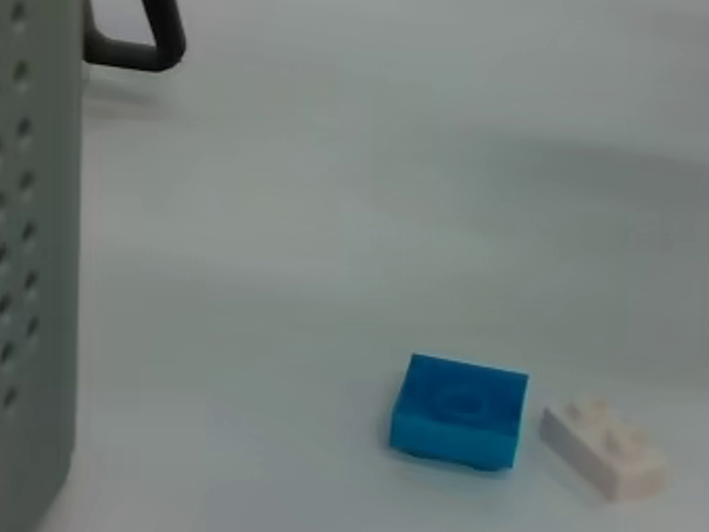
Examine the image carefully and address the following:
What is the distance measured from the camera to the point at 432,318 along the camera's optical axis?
38.0 cm

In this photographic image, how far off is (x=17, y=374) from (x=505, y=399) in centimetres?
13.3

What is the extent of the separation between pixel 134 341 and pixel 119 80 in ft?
0.684

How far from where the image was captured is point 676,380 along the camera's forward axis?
0.361 meters

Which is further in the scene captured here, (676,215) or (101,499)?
(676,215)

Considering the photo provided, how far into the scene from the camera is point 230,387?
1.103ft

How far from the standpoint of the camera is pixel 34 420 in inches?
9.92

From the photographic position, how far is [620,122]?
0.541 meters

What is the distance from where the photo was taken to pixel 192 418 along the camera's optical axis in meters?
0.322

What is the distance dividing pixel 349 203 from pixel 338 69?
0.452 ft

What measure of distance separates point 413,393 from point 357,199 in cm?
14.0

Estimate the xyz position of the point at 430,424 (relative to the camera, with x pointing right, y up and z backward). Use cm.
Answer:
(1.9, -3.9, -31.0)

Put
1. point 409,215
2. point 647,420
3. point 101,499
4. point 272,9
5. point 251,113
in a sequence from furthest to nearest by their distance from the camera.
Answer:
1. point 272,9
2. point 251,113
3. point 409,215
4. point 647,420
5. point 101,499

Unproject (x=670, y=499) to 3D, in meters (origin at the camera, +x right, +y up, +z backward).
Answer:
(0.077, -0.057, -0.311)

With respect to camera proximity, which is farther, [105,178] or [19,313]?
[105,178]

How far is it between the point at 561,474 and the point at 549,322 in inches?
3.02

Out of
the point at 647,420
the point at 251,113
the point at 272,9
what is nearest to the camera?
the point at 647,420

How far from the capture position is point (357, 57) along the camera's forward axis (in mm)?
585

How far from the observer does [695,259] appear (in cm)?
43.1

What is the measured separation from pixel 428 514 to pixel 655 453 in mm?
59

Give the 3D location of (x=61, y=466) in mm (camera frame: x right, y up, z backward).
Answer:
(-64, -44, -274)

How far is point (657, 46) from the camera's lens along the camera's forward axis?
0.639m
